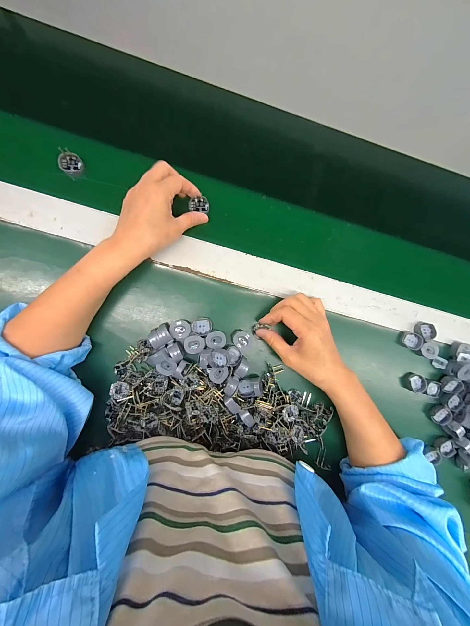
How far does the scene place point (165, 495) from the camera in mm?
241

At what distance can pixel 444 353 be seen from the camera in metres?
0.412

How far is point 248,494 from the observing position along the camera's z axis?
261 millimetres

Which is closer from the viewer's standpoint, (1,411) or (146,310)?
(1,411)

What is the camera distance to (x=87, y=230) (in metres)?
0.344

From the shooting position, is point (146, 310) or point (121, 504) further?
point (146, 310)

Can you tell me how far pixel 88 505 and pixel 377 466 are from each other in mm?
334

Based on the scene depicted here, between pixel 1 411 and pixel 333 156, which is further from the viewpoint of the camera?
pixel 333 156

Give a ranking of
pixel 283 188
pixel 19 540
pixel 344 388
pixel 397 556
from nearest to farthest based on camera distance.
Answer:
pixel 19 540
pixel 397 556
pixel 344 388
pixel 283 188

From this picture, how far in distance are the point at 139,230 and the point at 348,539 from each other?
387mm

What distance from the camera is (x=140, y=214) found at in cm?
30.0

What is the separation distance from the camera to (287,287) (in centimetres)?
37.6

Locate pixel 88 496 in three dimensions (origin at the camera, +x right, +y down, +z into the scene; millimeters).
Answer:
(-130, 162, 221)

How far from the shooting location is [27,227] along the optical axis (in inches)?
13.18

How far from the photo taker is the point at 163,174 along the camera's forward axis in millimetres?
327

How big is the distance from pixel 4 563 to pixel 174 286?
28.5cm

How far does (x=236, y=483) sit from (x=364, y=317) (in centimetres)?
29.4

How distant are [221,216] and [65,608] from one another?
1.304 ft

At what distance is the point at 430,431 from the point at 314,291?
30.1cm

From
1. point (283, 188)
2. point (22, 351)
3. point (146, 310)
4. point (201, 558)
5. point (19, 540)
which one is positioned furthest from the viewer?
point (283, 188)

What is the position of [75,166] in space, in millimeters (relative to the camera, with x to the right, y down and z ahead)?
(-218, -200, 342)

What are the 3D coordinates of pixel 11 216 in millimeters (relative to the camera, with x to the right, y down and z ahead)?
(-296, -128, 332)

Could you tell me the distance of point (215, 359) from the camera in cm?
34.4
